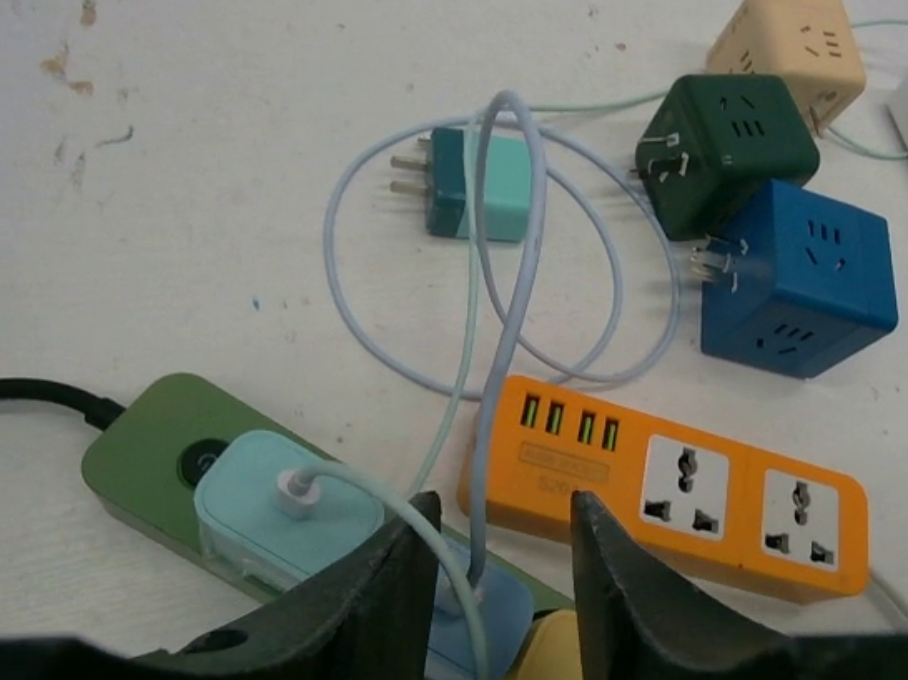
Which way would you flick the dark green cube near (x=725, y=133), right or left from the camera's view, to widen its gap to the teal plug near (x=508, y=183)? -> Right.
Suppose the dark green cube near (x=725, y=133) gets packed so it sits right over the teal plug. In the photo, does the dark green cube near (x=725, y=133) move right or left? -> Left.
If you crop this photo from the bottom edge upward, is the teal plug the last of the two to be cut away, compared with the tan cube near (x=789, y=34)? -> No.
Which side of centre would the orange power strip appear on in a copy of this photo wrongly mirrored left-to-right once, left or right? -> Left.
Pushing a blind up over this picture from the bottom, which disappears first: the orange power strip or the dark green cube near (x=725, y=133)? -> The orange power strip.
